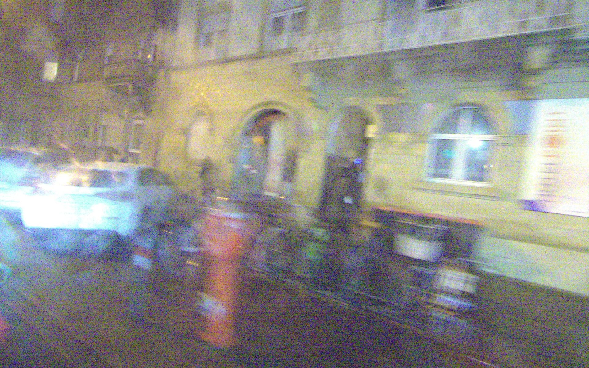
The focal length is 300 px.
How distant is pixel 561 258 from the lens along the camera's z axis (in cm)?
593

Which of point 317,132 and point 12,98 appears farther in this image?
point 12,98

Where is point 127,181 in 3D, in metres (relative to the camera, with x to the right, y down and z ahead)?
(-2.95, -0.19, 5.32)

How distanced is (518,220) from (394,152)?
118 inches

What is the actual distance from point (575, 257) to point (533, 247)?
66cm

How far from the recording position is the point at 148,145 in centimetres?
1366

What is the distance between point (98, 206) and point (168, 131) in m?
8.73

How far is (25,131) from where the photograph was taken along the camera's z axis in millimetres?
22518

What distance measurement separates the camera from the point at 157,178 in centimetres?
628

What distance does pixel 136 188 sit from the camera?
17.8 feet

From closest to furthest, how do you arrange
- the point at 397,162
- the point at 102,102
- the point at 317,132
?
the point at 397,162
the point at 317,132
the point at 102,102

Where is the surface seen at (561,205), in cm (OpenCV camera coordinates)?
(526, 25, 600)

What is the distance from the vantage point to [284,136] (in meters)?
10.1

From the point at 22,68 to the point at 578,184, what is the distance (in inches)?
1291

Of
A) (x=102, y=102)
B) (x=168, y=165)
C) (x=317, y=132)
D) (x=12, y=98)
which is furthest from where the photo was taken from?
(x=12, y=98)

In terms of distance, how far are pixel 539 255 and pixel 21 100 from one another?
31555 millimetres

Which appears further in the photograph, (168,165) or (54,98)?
(54,98)

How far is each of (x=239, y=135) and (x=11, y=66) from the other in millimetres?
24425

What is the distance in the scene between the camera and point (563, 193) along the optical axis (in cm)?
597

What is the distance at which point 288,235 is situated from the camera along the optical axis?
15.9 feet

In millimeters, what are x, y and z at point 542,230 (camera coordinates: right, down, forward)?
(4983, 738, 6125)

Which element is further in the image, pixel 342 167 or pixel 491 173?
pixel 342 167

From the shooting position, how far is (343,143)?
32.4 feet
